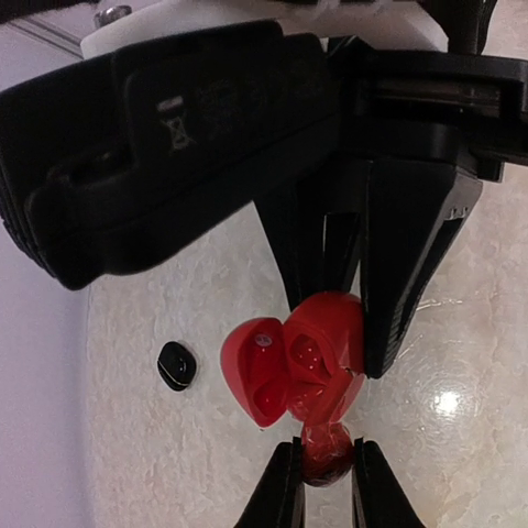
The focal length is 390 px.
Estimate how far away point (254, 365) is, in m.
0.116
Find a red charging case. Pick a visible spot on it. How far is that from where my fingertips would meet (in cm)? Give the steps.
Where the fingertips would meet: at (326, 456), depth ≈ 9.4 cm
Red charging case: at (279, 367), depth ≈ 12.2 cm
Forward = object depth - fingertip depth = 12.2 - 9.4 = 2.8 cm
Right of the fingertips ≈ -1.5 cm
Down from the fingertips ≈ -1.7 cm
Distance = √(forward² + right² + down²) = √(2.8² + (-1.5)² + (-1.7)²) = 3.6 cm
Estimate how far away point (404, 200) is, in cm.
9.3
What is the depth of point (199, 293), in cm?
42.3
